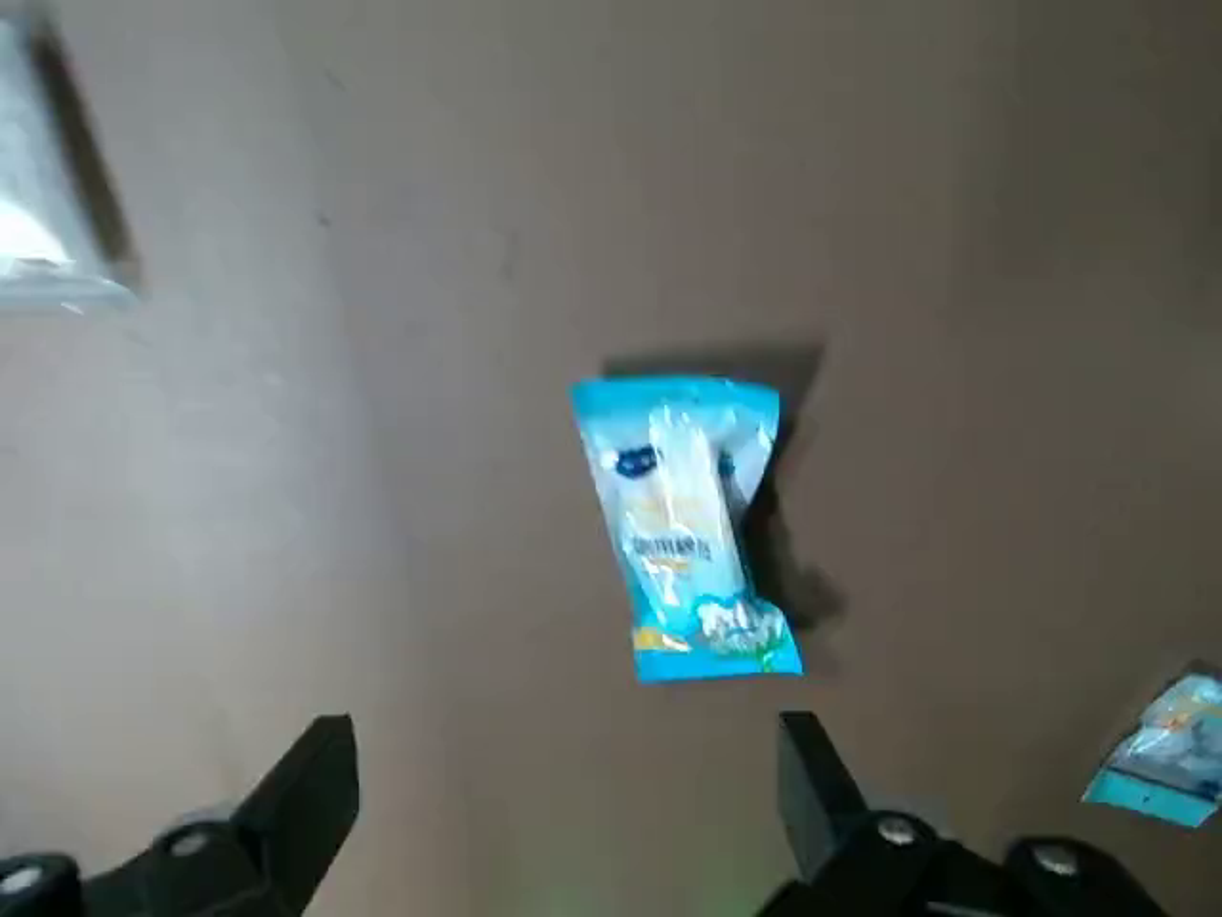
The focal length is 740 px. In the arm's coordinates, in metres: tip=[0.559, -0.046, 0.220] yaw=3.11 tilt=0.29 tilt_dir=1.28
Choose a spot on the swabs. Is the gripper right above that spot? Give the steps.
Swabs: pixel (682, 530)
Going straight down, the gripper lands at: (629, 409)
Gap right in the image ≈ 0.026 m
Gap up in the image ≈ -0.058 m
Image right, in the arm's axes = (cos(yaw), sin(yaw)) = (cos(3.11), sin(3.11)) = (-1.000, 0.032)
Image up, in the arm's axes = (-sin(yaw), cos(yaw)) = (-0.032, -1.000)
Move = gap right × image right + gap up × image up = 0.026 × (-1.000, 0.032) + (-0.058) × (-0.032, -1.000) = (-0.024, 0.059) m
New position = tip + move = (0.559, -0.046) + (-0.024, 0.059) = (0.535, 0.013) m
Length of the move = √((-0.024)² + 0.059²) = 0.064 m
Lined up (within 0.02 m)? 0.064 ≥ 0.02, so no
